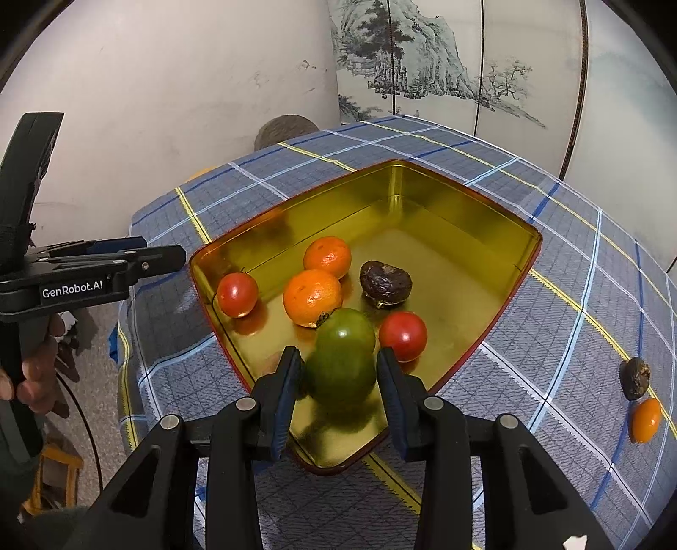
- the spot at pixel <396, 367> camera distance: 0.097 metres
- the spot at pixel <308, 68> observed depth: 1.227 metres
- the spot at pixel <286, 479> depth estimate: 0.118 metres
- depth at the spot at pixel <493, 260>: 0.213 metres
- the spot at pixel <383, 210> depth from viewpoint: 0.269 metres
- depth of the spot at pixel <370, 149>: 0.396 metres
